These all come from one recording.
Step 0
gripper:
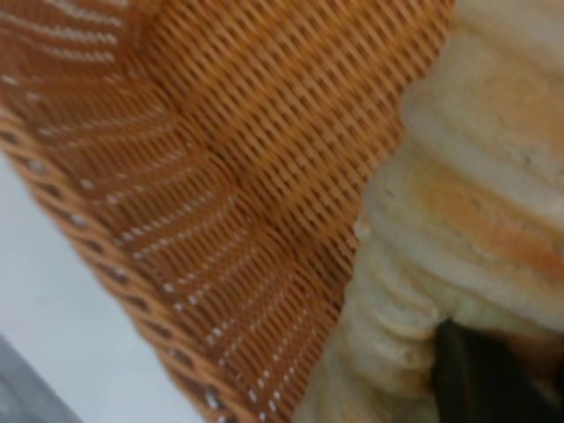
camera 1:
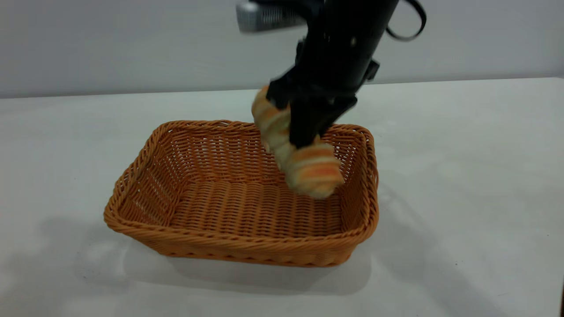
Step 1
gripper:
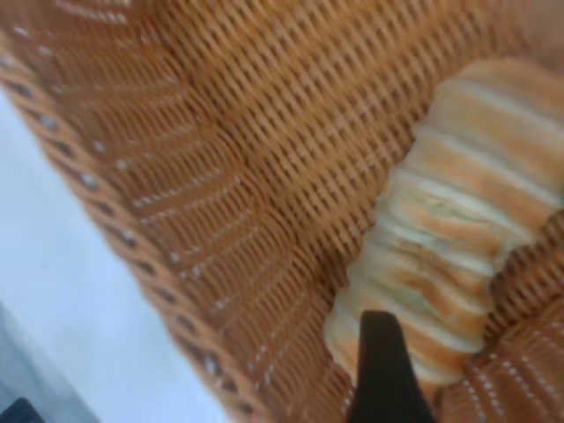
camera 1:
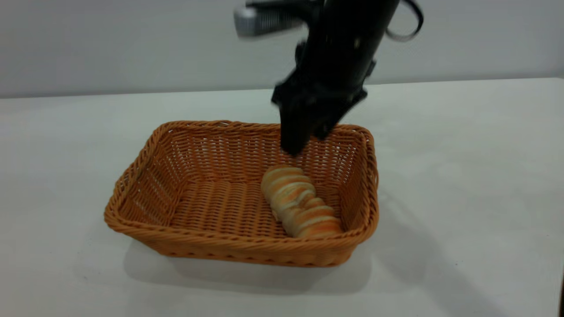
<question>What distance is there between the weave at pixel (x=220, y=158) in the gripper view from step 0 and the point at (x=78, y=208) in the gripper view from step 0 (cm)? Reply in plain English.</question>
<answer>My estimate is 8.8 cm.</answer>
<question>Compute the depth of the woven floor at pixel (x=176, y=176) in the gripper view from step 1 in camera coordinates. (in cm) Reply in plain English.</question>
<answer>Looks like 23.1 cm.</answer>
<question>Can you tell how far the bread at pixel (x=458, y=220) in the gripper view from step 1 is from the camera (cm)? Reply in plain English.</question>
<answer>Maybe 20.7 cm.</answer>
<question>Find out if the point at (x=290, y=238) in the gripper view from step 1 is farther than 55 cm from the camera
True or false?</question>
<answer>False</answer>
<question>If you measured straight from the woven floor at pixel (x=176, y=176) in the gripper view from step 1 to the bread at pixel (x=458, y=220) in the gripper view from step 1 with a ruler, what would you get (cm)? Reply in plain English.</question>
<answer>It comes to 11.7 cm.</answer>
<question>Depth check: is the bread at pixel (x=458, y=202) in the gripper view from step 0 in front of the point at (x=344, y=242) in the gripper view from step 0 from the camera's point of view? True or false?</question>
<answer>True</answer>
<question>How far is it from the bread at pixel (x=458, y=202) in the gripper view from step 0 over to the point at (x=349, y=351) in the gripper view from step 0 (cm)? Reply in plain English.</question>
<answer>It's about 3.9 cm.</answer>
